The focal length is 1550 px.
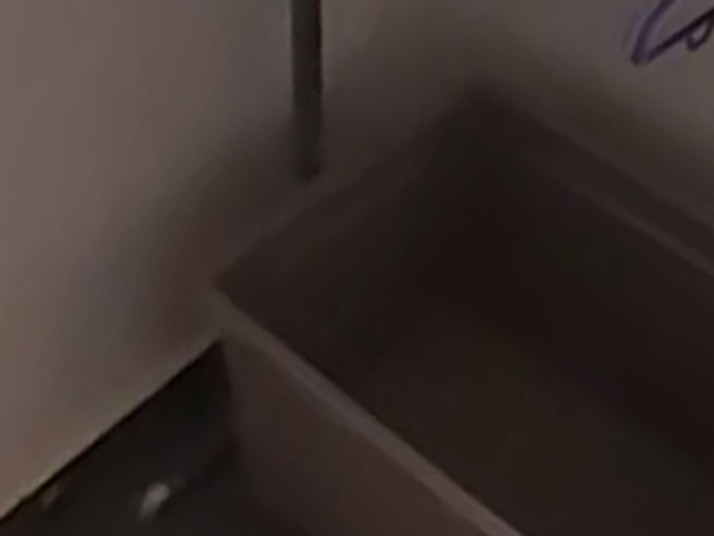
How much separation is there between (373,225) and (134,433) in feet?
0.999

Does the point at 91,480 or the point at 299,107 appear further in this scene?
the point at 91,480

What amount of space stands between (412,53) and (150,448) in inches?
17.61

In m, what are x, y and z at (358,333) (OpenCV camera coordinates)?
(0.001, 0.057, 1.358)

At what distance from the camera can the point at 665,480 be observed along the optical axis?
1303 millimetres

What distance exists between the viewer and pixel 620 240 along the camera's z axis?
1331mm

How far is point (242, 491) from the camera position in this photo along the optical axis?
140.9 cm

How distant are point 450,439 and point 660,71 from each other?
0.366m

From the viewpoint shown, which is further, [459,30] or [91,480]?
[91,480]

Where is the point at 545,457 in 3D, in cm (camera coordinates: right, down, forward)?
(16.4, 16.5, 133.4)

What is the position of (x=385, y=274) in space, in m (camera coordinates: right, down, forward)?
(0.025, 0.006, 1.359)

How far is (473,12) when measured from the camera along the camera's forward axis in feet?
4.068

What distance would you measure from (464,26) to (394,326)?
275 millimetres

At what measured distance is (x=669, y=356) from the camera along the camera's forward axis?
1.315m

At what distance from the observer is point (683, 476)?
4.265ft

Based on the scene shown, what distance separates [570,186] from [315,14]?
0.290m

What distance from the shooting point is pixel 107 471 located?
4.724 ft

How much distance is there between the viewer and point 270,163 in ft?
4.120

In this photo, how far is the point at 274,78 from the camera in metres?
1.225

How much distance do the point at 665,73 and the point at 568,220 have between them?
0.153m
